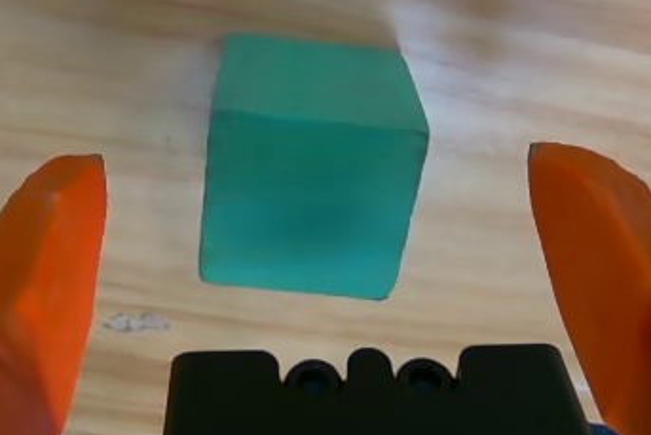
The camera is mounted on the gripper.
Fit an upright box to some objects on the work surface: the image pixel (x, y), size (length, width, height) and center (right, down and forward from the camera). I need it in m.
1. green cube: [316, 156]; [0.040, 0.039, 0.041]; [-0.004, -0.013, 0.161] m

